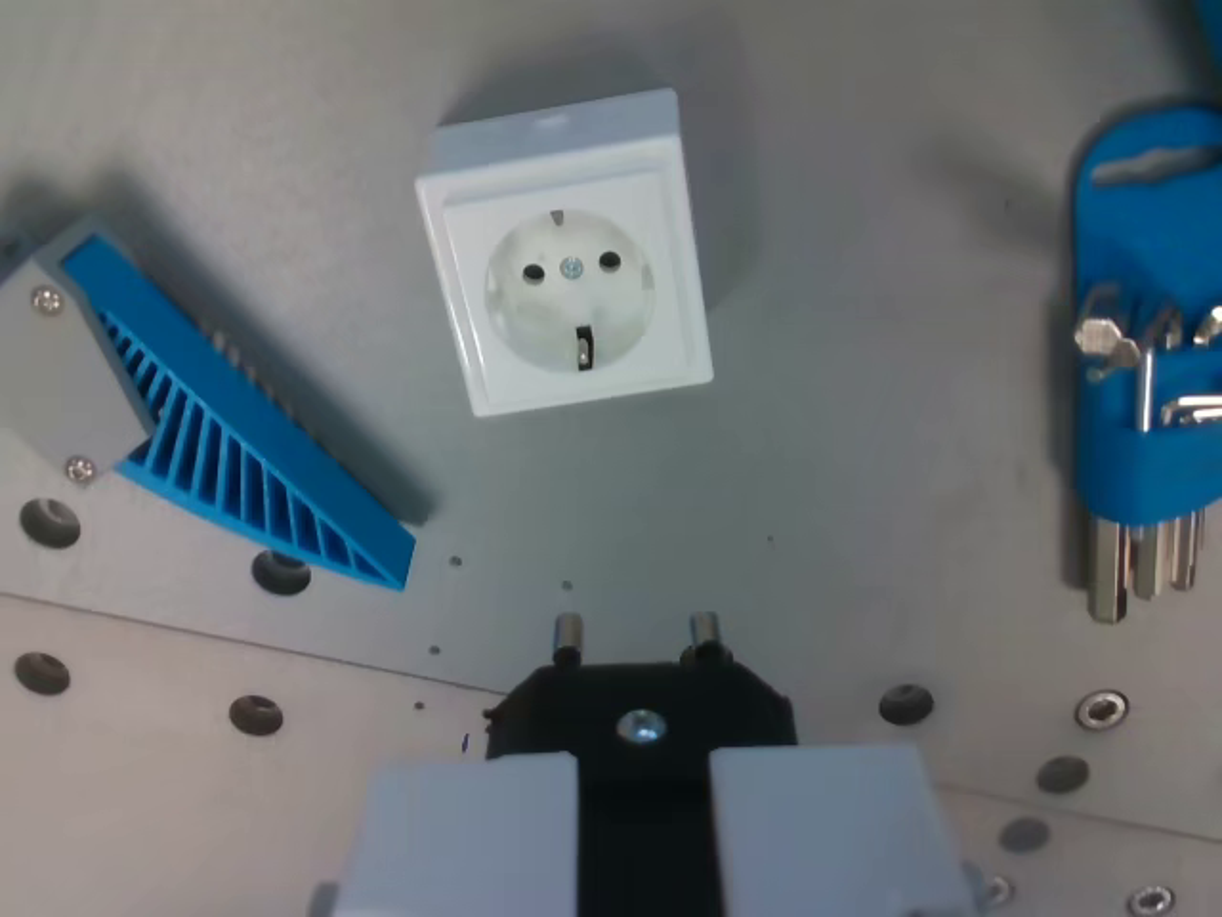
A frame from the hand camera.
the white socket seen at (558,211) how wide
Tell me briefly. 2.3 inches
